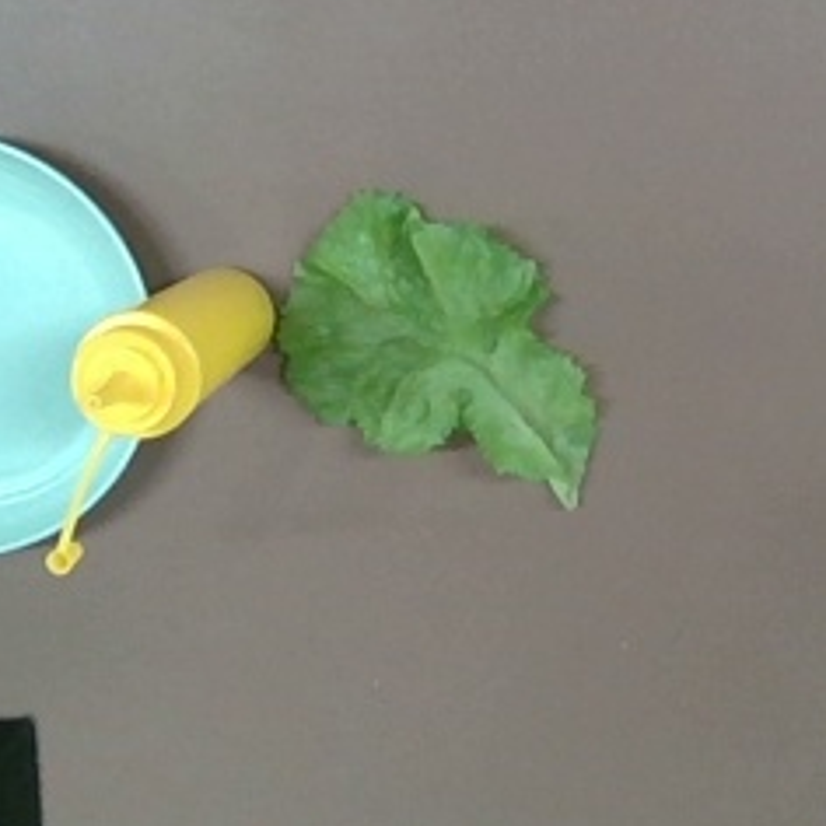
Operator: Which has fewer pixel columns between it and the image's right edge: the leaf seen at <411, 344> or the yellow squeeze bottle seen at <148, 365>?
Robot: The leaf.
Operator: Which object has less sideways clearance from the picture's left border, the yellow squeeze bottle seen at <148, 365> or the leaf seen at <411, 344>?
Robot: The yellow squeeze bottle.
